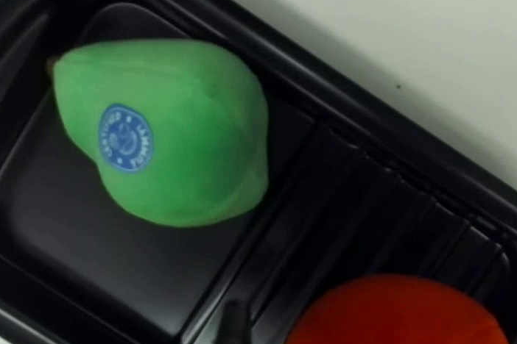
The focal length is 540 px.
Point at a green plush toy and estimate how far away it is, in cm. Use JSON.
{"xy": [185, 137], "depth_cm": 16.4}
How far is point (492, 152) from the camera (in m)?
0.226
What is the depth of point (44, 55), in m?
0.215
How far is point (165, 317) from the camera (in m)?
0.233
